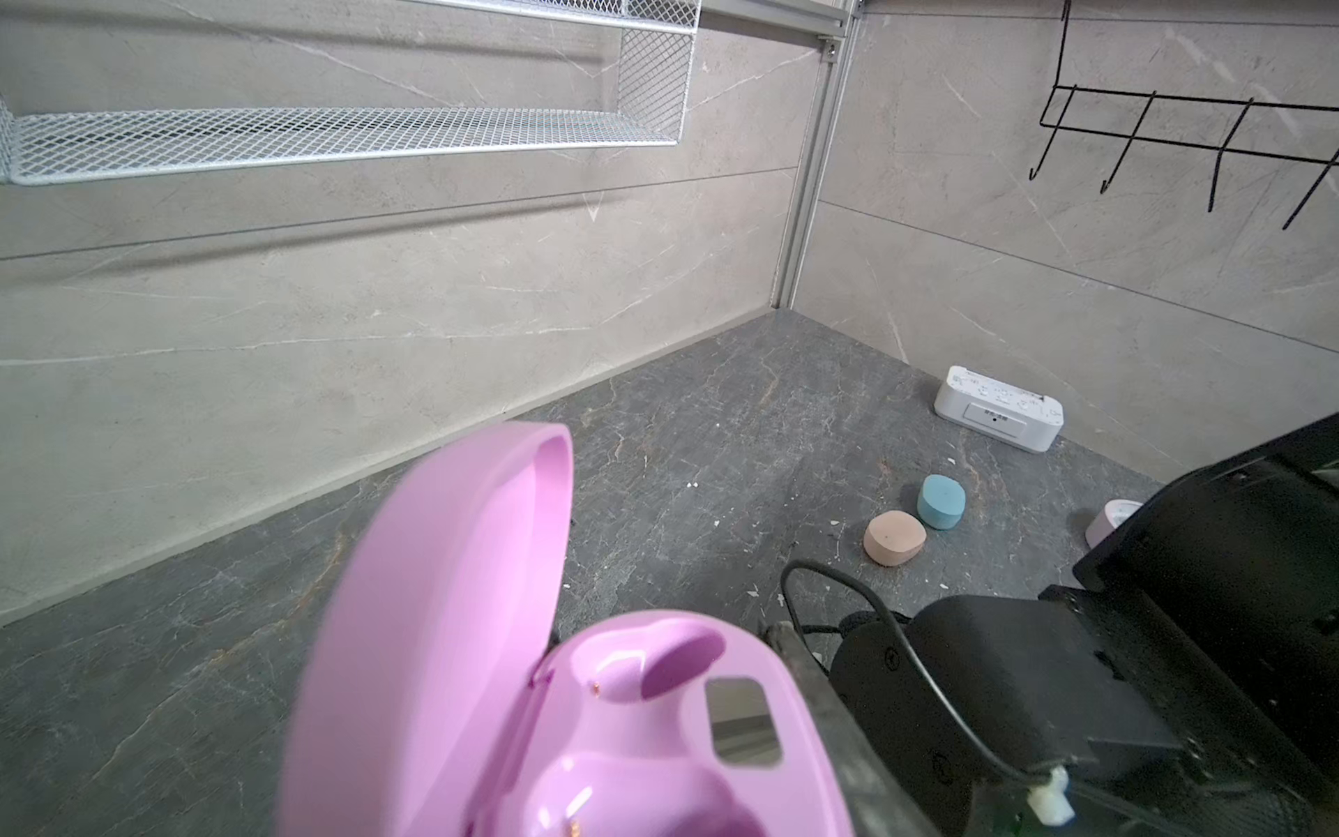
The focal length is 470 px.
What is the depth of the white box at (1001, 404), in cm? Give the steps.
True size ≈ 7.1 cm
Endpoints: (991, 435), (1008, 384)
Size in pixels = √((1008 - 991)² + (435 - 384)²) = 54 px
Distance = focal length · true size / size in pixels = 470 · 7.1 / 54 = 61.8 cm
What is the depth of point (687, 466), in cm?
52.1
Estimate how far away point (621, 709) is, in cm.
6.3
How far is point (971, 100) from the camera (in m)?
0.653
